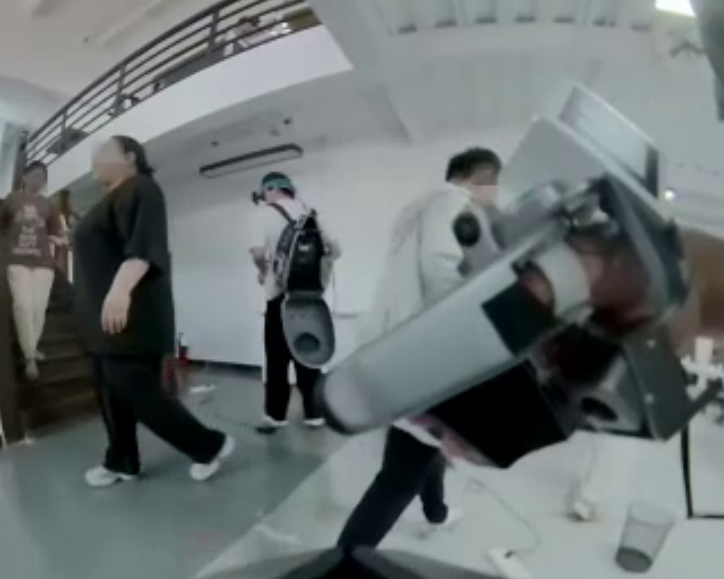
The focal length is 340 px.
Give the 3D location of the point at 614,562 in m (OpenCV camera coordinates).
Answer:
(1.295, 1.223, 1.124)

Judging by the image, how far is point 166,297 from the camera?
1312 mm

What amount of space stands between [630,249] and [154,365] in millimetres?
1511

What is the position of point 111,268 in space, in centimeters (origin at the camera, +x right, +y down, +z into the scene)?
(-96.6, -13.3, 117.9)

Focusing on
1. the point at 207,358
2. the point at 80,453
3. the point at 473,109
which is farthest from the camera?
the point at 207,358

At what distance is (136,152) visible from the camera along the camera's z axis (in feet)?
4.743

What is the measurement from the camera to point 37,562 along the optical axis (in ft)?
1.911

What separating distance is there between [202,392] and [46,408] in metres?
1.384

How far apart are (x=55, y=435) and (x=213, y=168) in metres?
2.866

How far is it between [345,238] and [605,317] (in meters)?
3.507

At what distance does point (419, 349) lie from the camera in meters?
0.109

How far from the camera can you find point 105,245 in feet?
3.859

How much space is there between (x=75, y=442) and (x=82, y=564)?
120.8 centimetres

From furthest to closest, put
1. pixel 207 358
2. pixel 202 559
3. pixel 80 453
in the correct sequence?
pixel 207 358 → pixel 80 453 → pixel 202 559

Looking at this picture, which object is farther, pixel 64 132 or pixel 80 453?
pixel 64 132

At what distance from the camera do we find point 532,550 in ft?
4.148

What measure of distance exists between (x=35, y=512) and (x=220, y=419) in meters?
1.408

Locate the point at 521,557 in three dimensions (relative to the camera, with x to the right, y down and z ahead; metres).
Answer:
(0.799, 1.210, 1.222)

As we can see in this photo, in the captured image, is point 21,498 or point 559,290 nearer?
point 559,290

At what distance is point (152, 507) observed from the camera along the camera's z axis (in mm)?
1031

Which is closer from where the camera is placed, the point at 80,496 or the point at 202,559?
the point at 202,559

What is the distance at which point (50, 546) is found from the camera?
67.2cm

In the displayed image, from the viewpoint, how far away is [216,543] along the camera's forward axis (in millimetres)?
876
